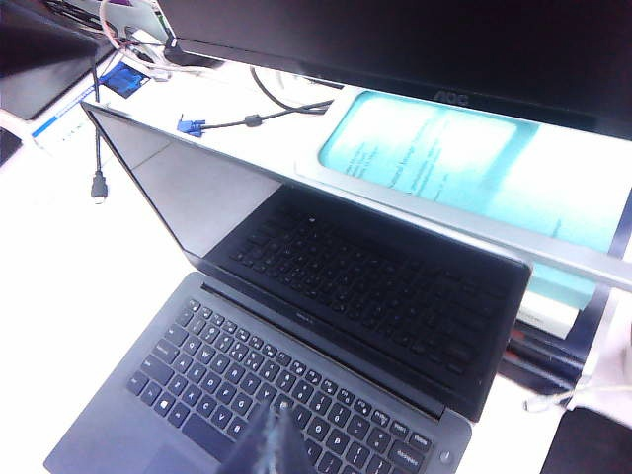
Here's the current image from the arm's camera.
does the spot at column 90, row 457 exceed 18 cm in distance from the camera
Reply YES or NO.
YES.

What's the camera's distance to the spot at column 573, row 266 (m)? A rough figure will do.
Roughly 0.31 m.

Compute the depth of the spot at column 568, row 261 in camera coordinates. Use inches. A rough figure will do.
Roughly 12 in.

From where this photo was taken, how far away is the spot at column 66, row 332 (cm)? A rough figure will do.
Roughly 50 cm.

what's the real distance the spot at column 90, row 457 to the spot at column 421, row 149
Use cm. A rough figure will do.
Roughly 41 cm.

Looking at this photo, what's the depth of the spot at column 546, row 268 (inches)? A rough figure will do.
Roughly 13 in.

